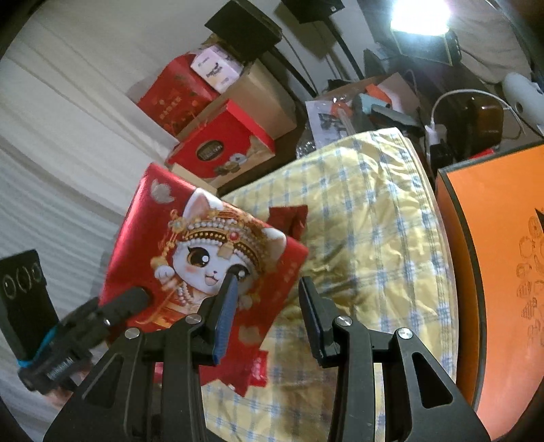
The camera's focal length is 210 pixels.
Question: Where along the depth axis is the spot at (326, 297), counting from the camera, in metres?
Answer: Approximately 0.199 m

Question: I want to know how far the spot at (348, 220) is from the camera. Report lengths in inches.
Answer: Approximately 8.6 in

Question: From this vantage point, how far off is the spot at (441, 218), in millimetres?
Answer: Approximately 150 mm

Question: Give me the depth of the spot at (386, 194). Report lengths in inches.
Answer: Approximately 7.8 in

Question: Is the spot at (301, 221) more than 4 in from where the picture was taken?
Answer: Yes

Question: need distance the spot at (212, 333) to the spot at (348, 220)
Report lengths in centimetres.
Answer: Approximately 19.0 cm

